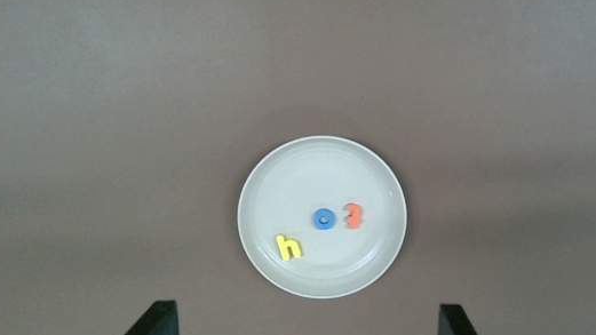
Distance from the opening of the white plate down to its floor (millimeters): 19
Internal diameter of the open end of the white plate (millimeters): 189
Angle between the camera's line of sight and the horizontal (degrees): 78
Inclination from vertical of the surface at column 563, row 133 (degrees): 90
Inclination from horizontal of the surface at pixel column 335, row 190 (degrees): 1
